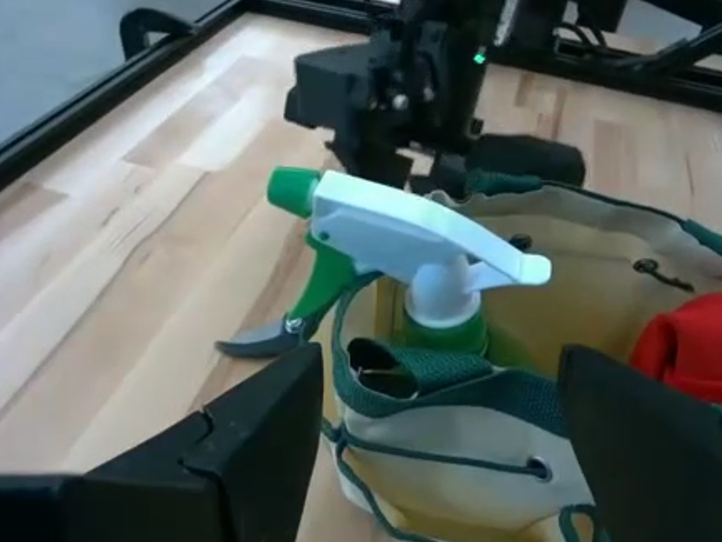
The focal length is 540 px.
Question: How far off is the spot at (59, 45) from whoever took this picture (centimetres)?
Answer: 240.7

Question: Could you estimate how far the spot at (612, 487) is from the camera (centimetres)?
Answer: 8.3

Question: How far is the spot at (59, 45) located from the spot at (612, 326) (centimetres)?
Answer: 276.8

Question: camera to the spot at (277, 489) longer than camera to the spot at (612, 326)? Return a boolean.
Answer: false

